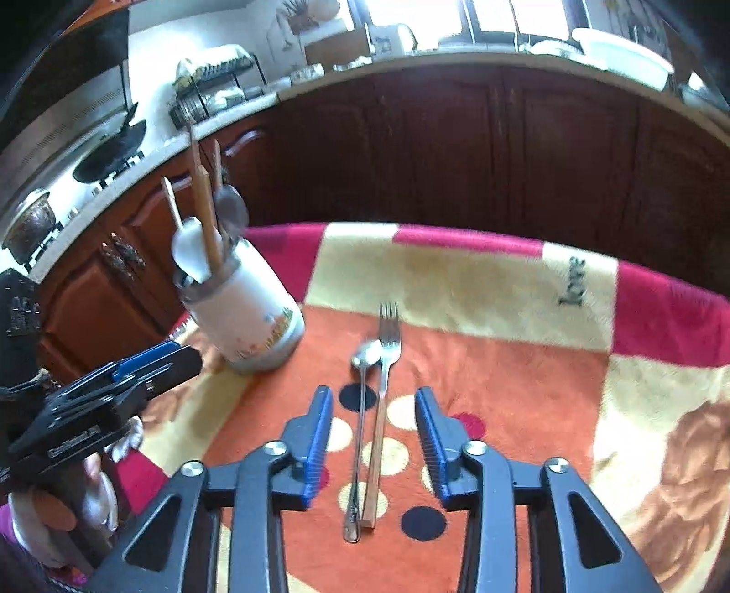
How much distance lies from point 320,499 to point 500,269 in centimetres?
26.2

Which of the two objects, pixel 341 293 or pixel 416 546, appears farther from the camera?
pixel 341 293

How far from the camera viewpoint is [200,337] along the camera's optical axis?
0.365 metres

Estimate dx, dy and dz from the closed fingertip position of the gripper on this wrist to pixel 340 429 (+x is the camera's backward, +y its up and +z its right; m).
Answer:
(-0.103, -0.056, -0.024)

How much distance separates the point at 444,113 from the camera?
65.5 centimetres

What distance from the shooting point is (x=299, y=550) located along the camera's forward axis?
166 mm

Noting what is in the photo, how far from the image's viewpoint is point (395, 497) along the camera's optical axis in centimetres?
18.4

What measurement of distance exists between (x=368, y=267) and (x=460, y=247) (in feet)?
0.341

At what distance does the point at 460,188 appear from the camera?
0.846 metres

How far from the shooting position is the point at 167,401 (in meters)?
0.297

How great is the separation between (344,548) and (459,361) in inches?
7.42

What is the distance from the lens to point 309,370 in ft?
0.920

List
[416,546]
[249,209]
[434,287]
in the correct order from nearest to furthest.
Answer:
1. [416,546]
2. [434,287]
3. [249,209]

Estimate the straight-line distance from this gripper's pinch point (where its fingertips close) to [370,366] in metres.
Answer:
0.133

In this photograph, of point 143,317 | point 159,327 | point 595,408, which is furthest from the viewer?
point 159,327

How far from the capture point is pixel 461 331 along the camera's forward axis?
25.9cm

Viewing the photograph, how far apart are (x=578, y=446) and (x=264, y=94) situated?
166.5cm

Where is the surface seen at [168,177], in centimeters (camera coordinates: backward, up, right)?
(-59.3, 43.0, -58.5)

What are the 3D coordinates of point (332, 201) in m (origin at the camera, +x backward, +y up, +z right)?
(-1.149, 0.533, -0.152)

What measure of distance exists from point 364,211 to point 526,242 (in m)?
0.986

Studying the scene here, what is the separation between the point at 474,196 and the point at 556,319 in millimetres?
782

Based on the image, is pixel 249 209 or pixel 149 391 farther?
pixel 249 209

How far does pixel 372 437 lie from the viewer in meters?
0.221

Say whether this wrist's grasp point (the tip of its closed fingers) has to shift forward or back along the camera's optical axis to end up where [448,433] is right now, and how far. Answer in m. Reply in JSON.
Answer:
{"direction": "back", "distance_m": 0.043}

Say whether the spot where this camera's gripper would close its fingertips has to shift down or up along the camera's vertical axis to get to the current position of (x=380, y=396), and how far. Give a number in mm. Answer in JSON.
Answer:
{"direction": "down", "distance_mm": 27}

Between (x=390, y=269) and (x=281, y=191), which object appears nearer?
(x=390, y=269)

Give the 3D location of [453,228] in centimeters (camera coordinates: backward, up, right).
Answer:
(-100.0, 36.0, 33.1)
